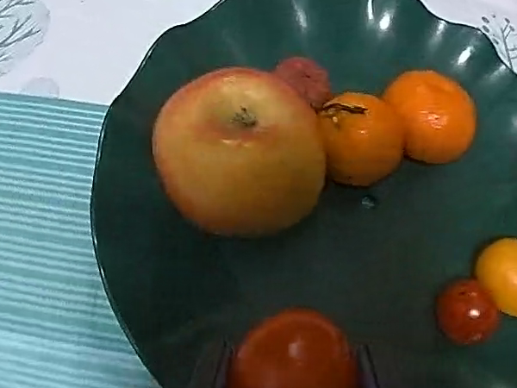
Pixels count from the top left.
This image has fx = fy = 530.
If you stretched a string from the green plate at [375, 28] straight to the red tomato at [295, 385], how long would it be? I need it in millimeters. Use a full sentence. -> From the green plate at [375, 28] to the red tomato at [295, 385] it is 219 millimetres.
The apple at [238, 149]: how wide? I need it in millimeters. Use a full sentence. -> To grasp the apple at [238, 149], the gripper must open about 61 millimetres.
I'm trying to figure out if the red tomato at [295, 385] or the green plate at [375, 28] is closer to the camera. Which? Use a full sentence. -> When the red tomato at [295, 385] and the green plate at [375, 28] are compared by distance to the camera, the closer is the red tomato.
